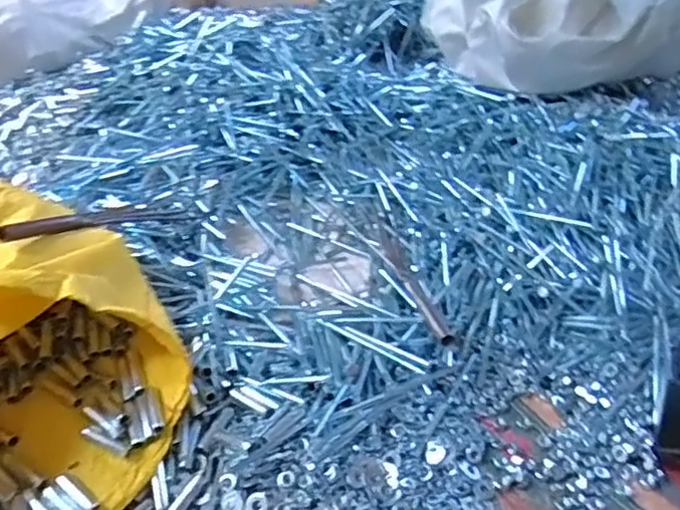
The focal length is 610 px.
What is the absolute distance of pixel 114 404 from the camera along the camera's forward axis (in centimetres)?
56.2

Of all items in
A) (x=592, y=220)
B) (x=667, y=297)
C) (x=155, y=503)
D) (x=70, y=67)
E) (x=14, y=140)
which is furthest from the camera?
(x=70, y=67)

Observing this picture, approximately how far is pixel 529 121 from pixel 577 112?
0.280 ft

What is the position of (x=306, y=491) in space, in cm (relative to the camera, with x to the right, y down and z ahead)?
(-2.7, 19.6, 52.3)

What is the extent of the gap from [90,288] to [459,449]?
355 mm

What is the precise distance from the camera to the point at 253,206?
35.51 inches

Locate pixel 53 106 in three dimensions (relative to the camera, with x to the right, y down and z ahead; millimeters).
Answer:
(-488, -255, 1061)

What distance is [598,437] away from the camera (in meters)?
0.57

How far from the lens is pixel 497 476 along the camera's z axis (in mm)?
547

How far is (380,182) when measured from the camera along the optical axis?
0.92 m

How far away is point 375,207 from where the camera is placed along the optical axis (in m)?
0.89

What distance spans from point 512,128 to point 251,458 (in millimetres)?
715

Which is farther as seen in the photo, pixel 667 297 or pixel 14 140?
pixel 14 140

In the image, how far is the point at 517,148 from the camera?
985 millimetres

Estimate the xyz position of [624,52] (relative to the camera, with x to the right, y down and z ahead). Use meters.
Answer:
(0.469, -0.333, 0.961)

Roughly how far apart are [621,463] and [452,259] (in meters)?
0.30

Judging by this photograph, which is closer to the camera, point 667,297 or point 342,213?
point 667,297

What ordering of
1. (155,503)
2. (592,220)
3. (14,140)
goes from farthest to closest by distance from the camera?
(14,140) > (592,220) > (155,503)

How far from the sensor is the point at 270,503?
51.7 cm

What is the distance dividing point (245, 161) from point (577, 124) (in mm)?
513

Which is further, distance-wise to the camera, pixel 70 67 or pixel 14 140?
pixel 70 67

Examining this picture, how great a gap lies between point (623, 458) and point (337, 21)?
3.820ft

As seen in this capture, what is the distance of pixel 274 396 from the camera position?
0.59 metres
